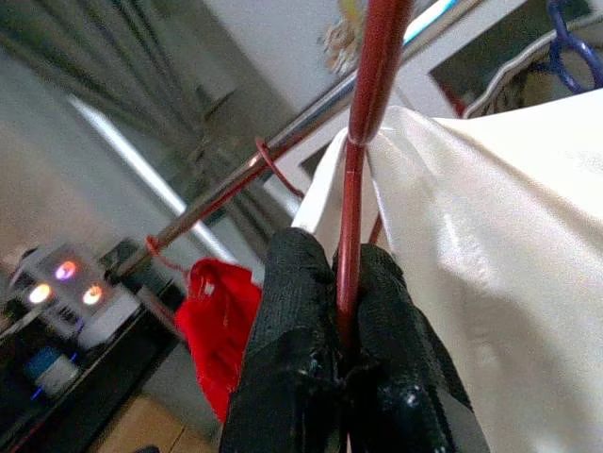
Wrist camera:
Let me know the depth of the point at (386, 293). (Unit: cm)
It's 6.8 cm away.

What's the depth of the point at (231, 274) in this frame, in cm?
Roughly 64.1 cm from the viewpoint.

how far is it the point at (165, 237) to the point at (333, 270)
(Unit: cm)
approx 51.1 cm

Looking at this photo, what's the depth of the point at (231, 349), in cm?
51.6 cm, roughly.

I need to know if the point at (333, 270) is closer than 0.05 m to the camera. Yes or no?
No.

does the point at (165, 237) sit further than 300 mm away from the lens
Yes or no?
Yes.

